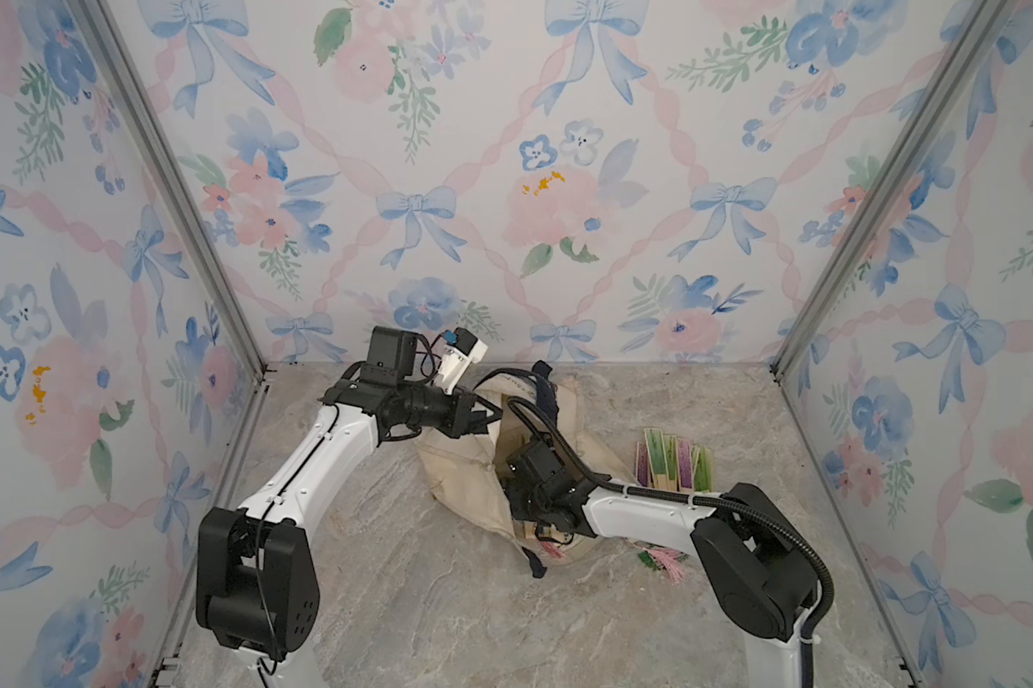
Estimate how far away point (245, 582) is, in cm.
50.6
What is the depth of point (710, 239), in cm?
103.4
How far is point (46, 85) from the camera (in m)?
0.678
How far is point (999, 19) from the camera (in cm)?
73.3
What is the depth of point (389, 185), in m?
0.957
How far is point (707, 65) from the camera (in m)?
0.815
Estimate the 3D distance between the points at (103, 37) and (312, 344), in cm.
61.2
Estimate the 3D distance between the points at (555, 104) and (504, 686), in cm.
89.9
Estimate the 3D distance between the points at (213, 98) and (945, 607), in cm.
135.2
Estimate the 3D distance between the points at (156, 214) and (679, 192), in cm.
89.3
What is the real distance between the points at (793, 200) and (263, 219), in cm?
95.0
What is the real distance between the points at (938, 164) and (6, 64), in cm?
125.8
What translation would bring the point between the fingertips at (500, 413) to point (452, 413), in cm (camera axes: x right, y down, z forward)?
-6.7, 0.2, -8.3
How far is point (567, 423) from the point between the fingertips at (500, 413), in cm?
13.6
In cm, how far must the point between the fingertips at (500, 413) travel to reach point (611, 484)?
21.4
